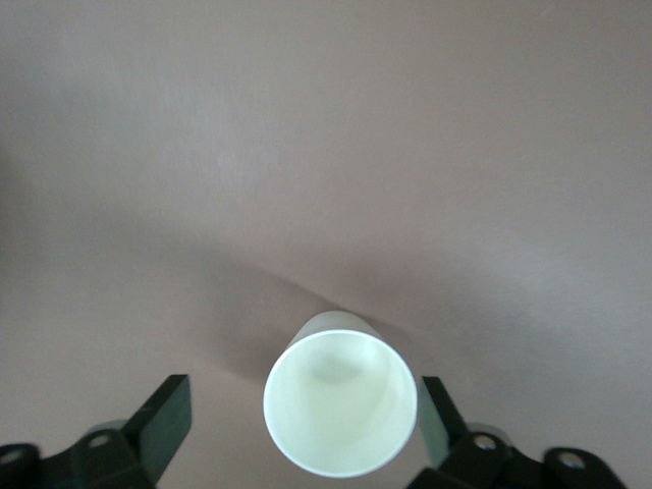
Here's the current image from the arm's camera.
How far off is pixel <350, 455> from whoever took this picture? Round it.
It's roughly 0.21 m from the lens.
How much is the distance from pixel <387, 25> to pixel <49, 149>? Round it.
Roughly 0.24 m.
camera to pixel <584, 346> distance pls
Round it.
Roughly 0.29 m.
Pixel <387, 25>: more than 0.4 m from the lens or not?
no
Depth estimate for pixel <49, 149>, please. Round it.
That's 0.27 m.
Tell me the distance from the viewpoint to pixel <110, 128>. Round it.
The depth is 0.26 m.
